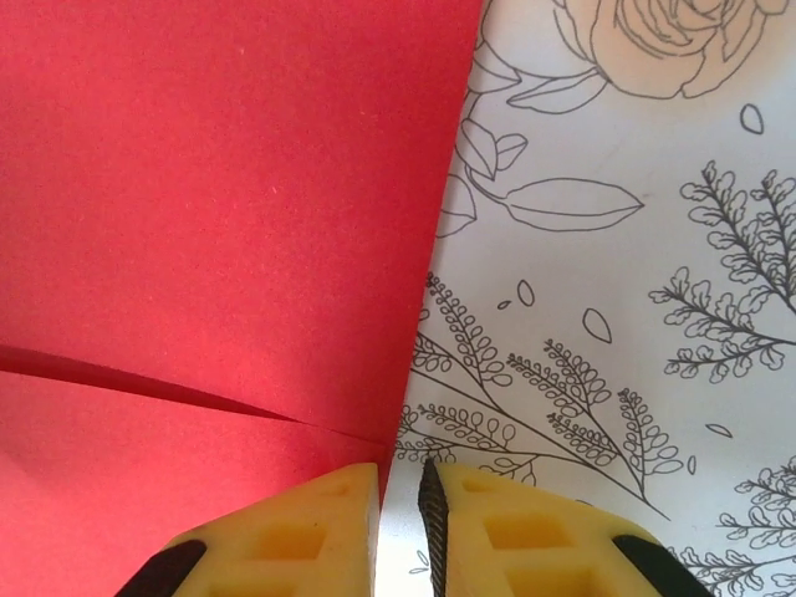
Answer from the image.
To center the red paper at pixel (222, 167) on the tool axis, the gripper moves 3.0 cm left and 5.8 cm up.
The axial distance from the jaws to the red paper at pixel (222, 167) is 1.0 cm.
